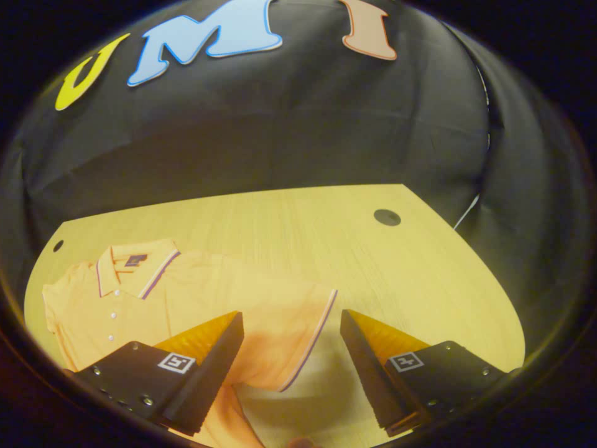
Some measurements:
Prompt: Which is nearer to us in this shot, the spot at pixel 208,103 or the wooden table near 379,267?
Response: the wooden table near 379,267

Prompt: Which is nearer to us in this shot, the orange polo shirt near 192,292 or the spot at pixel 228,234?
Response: the orange polo shirt near 192,292

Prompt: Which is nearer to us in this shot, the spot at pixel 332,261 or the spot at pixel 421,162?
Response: the spot at pixel 332,261

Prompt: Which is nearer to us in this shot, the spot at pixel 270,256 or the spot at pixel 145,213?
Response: the spot at pixel 270,256

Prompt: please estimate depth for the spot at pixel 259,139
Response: about 35.1 cm

